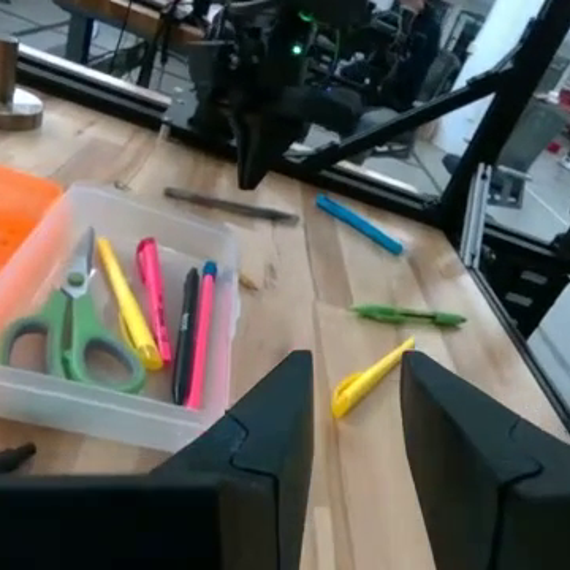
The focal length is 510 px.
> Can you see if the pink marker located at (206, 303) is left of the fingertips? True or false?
true
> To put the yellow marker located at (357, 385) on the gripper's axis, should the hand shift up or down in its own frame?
down
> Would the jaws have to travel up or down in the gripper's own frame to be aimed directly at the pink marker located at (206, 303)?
down
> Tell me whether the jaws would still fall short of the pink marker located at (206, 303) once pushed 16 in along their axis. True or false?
false
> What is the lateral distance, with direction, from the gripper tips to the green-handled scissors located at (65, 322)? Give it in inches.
left by 6.3 in
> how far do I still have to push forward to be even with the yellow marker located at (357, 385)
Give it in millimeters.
219 mm
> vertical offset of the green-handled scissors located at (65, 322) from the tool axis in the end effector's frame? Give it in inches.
down by 2.6 in
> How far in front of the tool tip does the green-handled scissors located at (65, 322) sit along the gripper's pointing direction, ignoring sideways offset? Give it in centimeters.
17.9 cm
